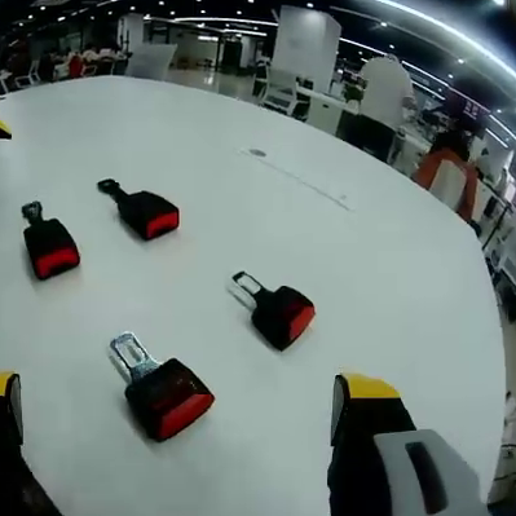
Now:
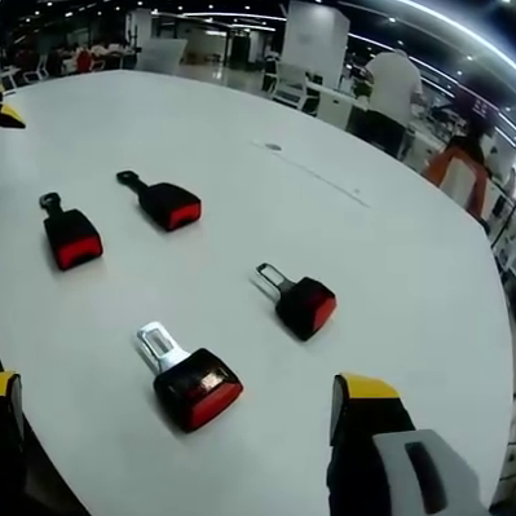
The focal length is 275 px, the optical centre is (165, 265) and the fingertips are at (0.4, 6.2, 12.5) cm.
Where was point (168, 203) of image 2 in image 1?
[148, 212]
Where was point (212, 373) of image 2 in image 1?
[182, 383]
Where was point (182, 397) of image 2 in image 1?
[153, 406]
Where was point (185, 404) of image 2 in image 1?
[156, 413]
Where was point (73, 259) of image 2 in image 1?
[51, 269]
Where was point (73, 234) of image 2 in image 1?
[51, 244]
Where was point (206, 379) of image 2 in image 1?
[176, 389]
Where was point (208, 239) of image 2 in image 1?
[187, 248]
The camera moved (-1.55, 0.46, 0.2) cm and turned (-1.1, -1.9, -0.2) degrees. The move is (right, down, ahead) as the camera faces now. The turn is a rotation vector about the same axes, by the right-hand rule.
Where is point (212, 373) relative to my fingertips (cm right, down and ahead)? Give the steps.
Same point in image 1: (182, 383)
Lens distortion: too large to triangulate
Depth ≈ 18.6 cm
Right of the camera ≈ 3.4 cm
Down from the camera ≈ 7.8 cm
From the fingertips = (right, down, depth) - fingertips = (3.4, 7.8, 18.6) - (0.4, 6.2, 12.5) = (3.0, 1.6, 6.1) cm
Would closing now pinch that exact spot? no
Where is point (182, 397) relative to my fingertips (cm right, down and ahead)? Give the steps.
Same point in image 1: (153, 406)
Lens distortion: too large to triangulate
Depth ≈ 17.3 cm
Right of the camera ≈ 1.2 cm
Down from the camera ≈ 9.0 cm
From the fingertips = (right, down, depth) - fingertips = (1.2, 9.0, 17.3) - (0.4, 6.2, 12.5) = (0.8, 2.8, 4.8) cm
Would closing now pinch that exact spot? no
